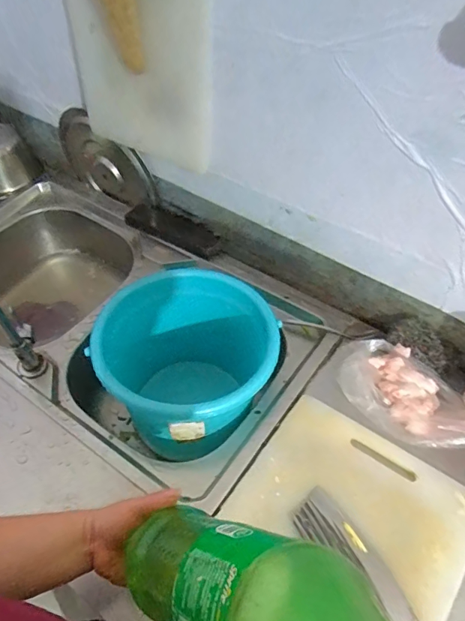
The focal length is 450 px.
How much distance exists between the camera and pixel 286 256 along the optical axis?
2.740 ft

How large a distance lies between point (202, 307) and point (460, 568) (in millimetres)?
539

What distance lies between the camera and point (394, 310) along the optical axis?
2.527 ft

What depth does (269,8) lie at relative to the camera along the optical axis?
57.3cm

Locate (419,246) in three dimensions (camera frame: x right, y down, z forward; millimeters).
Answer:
(258, -85, 671)

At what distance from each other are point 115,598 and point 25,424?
0.961 ft

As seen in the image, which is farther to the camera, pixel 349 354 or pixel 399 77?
pixel 349 354

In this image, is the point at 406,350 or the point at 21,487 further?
the point at 406,350

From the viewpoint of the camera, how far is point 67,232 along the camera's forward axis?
1.084m

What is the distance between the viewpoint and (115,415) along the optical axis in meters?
0.860

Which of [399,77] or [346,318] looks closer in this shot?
[399,77]

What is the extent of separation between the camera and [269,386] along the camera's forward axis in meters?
0.744

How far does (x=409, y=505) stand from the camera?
0.598m

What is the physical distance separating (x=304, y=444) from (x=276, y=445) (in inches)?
1.61

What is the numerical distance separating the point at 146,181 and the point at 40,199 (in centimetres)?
27.6

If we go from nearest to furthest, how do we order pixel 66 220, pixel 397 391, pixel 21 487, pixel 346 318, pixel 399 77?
1. pixel 399 77
2. pixel 21 487
3. pixel 397 391
4. pixel 346 318
5. pixel 66 220

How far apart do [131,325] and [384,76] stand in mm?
507

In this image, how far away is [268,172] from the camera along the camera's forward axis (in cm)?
74.1

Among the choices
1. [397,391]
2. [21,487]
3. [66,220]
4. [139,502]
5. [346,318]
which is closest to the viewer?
[139,502]

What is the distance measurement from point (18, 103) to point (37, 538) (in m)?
1.111

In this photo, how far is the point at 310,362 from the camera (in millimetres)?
752

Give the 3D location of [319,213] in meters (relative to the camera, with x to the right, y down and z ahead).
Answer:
(0.128, -0.141, 0.709)

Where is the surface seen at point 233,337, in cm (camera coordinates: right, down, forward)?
(0.0, 5.6, 87.0)
